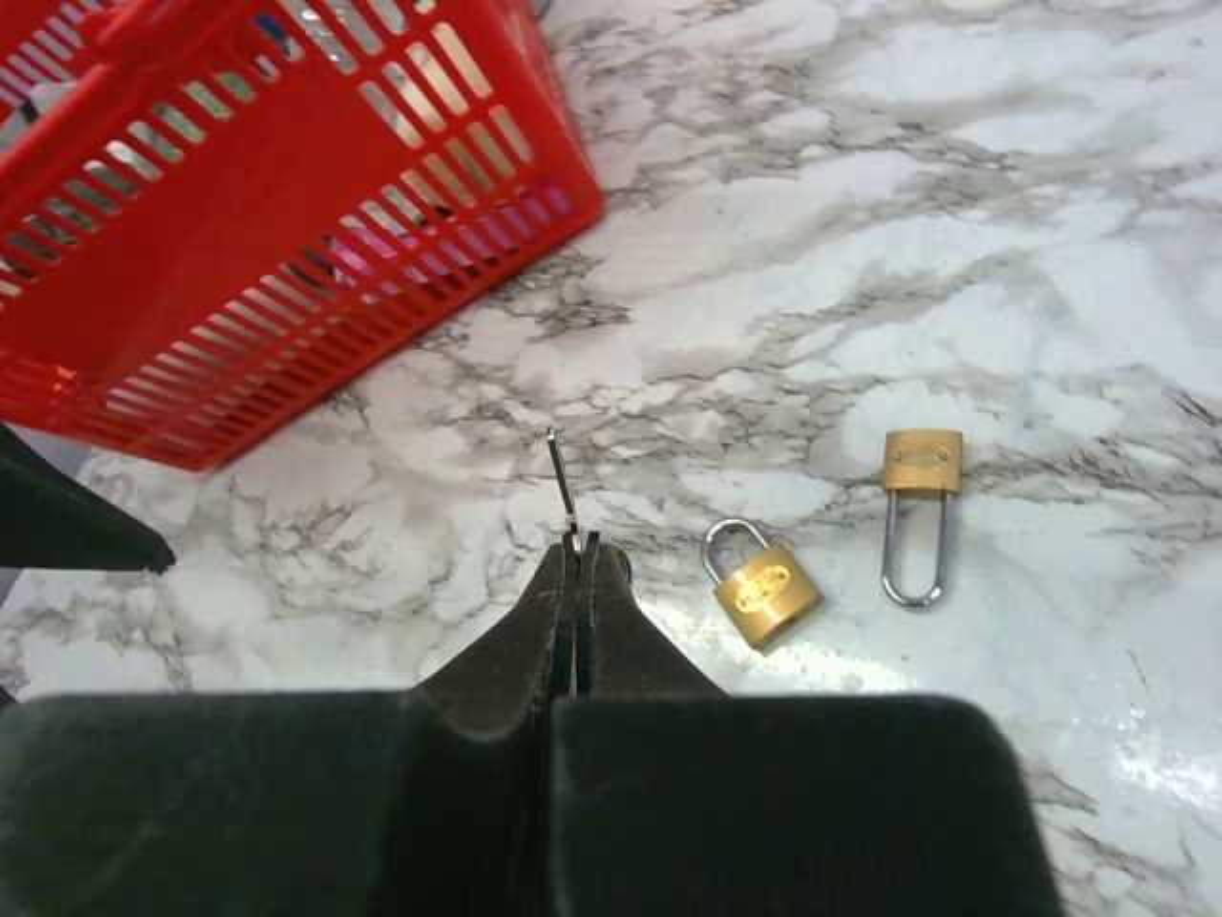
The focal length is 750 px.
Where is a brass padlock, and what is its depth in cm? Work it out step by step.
Location: (770, 591)
Endpoints: (718, 600), (786, 550)
Span in pixels = √((786 - 718)² + (600 - 550)²) = 84 px
Actual span ≈ 3.6 cm
Depth = focal length × actual span / span in pixels = 750 × 3.6 / 84 = 32.1 cm
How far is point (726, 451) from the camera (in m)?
0.364
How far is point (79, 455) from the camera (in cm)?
70.5
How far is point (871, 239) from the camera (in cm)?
37.3
